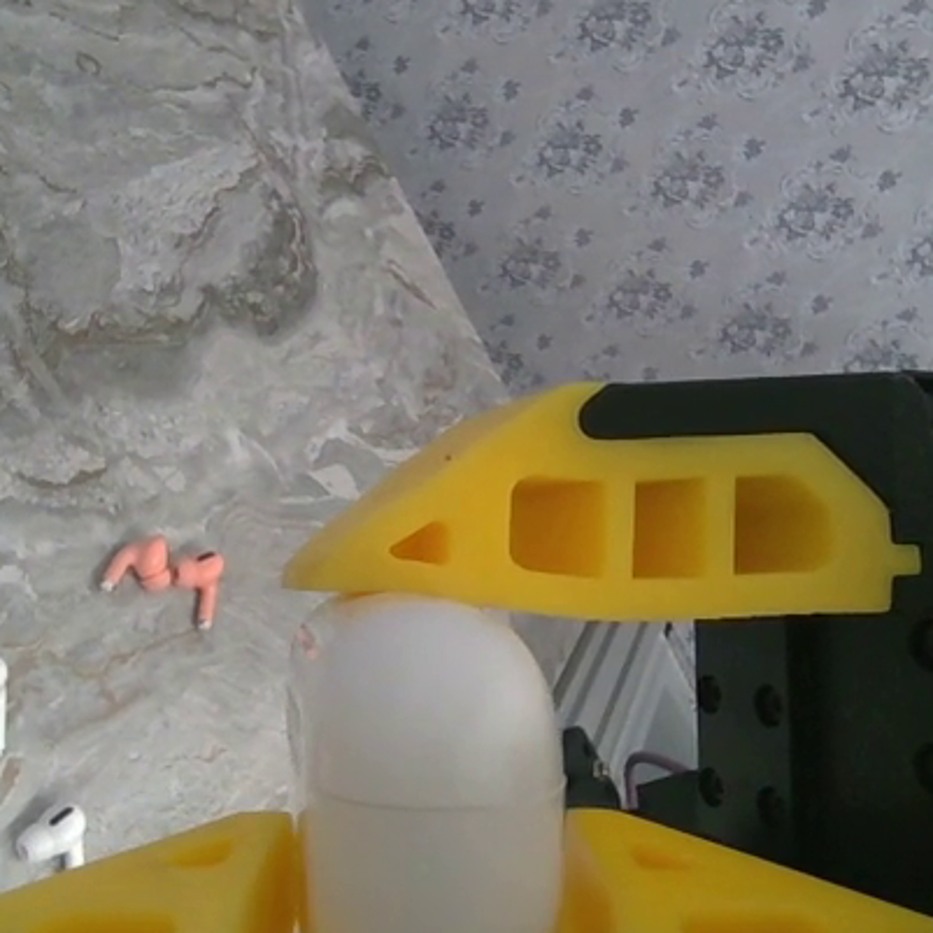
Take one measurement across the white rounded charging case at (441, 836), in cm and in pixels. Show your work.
Physical size ~ 2.1 cm
Edges: (303, 840), (561, 833)
Apparent size = sqrt((561 - 303)**2 + (840 - 833)**2) = 258 px
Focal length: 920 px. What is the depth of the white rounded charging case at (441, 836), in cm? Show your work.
Depth = focal length * physical size / apparent size = 920 * 2.1 / 258 = 7.5 cm
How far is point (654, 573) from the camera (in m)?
0.102
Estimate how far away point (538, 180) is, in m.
0.669
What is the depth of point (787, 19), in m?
0.564
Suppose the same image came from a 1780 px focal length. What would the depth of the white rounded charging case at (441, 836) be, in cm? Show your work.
Depth = focal length * physical size / apparent size = 1780 * 2.1 / 258 = 14.5 cm
